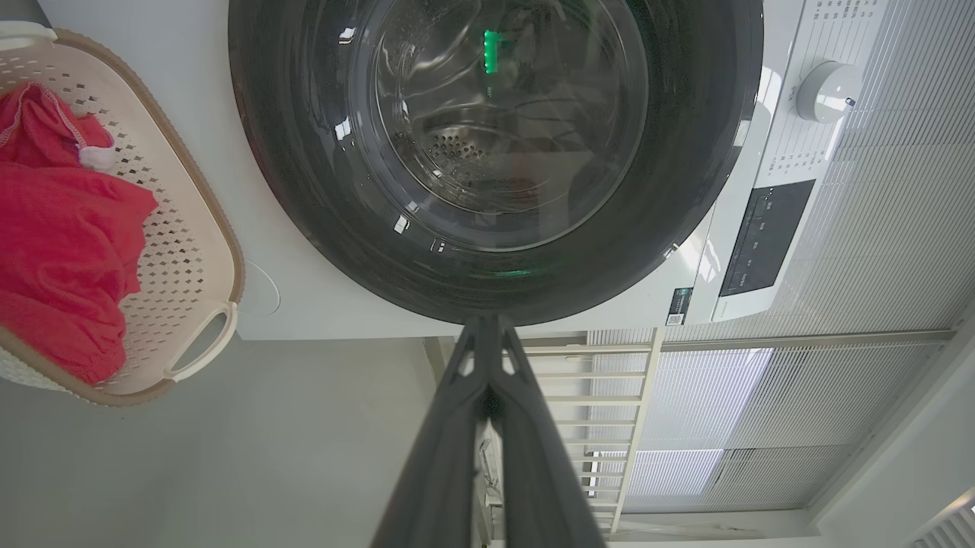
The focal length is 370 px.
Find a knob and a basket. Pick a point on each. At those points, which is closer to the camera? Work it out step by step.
Knob: pixel (831, 88), depth ≈ 33.3 cm
Basket: pixel (191, 263), depth ≈ 42.1 cm
Comparison: 33.3 < 42.1
Closer to the camera: knob
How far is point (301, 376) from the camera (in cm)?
76.6
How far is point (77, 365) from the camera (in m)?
0.285
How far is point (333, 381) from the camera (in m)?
0.882
